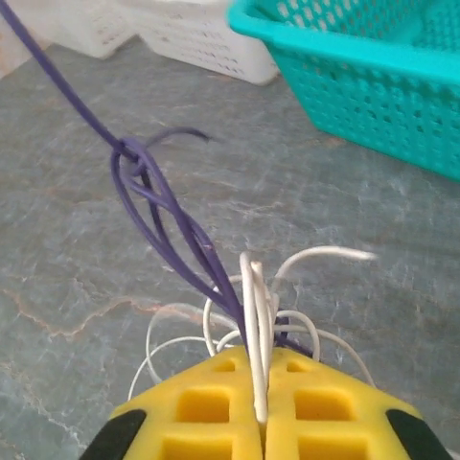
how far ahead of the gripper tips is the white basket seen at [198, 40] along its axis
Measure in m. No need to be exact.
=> 0.32m ahead.
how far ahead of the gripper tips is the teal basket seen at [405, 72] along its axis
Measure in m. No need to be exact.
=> 0.10m ahead.
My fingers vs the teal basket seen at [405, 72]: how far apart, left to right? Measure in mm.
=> 60mm to the right or so.
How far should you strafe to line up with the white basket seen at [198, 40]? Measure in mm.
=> About 62mm to the left.
